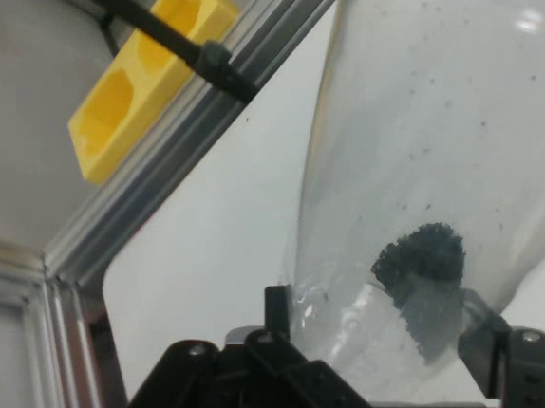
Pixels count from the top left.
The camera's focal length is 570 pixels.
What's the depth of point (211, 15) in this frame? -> 73.2 cm
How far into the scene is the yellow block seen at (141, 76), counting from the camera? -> 80.1 cm
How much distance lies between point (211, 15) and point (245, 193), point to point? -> 30.4 cm
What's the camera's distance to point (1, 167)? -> 116.8 cm
